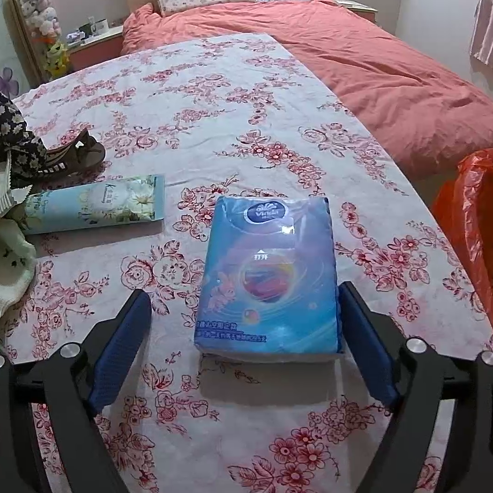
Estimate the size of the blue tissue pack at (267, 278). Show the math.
Real size ~ 5.0 cm
Endpoints: (203, 278), (336, 280)
Size in pixels = sqrt((336 - 203)**2 + (280 - 278)**2) = 133 px
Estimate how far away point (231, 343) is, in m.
0.091
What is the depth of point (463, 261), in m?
0.139
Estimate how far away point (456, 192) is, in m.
0.176
